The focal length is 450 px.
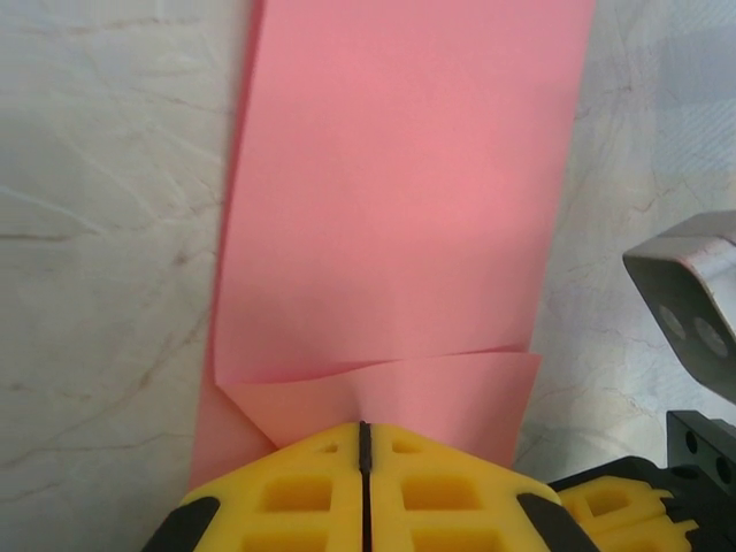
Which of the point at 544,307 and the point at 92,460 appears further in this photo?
the point at 544,307

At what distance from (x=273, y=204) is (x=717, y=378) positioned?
0.113m

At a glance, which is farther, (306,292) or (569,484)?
(569,484)

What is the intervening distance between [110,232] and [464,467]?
6.2 cm

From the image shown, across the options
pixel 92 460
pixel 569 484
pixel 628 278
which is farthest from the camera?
pixel 628 278

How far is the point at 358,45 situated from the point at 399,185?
0.091 ft

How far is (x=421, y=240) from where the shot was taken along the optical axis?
10.1 centimetres

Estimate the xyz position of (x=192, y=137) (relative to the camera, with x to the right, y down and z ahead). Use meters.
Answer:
(-0.025, -0.021, 0.066)

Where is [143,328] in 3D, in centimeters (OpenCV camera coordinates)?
(-3.1, 0.7, 6.5)

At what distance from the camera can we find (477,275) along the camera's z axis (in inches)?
4.58

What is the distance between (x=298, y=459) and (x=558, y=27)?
0.133 metres

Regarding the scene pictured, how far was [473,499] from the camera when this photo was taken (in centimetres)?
6.6

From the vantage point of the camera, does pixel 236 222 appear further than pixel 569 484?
No

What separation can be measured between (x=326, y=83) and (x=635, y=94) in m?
0.146

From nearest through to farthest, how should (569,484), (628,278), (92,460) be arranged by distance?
(92,460)
(569,484)
(628,278)

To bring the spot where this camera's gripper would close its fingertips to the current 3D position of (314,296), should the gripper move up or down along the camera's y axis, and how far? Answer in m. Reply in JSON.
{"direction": "up", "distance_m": 0.032}

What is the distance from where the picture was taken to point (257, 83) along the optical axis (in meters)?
0.072

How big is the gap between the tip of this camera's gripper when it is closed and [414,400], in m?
0.018

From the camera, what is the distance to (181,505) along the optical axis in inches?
2.42

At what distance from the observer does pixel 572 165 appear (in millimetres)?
143

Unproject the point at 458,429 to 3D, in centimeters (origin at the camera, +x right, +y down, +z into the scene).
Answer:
(2.5, 4.0, 11.8)

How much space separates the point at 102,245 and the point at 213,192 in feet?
0.057

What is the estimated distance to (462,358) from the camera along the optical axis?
11.6 cm

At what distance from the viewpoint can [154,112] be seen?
0.204 ft

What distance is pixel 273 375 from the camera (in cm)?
8.0

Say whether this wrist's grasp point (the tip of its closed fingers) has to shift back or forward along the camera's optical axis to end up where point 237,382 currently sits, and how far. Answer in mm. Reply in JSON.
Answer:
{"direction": "back", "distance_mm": 17}

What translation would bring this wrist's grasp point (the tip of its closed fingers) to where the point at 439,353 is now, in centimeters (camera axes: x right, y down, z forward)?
(1.8, -1.7, 1.7)
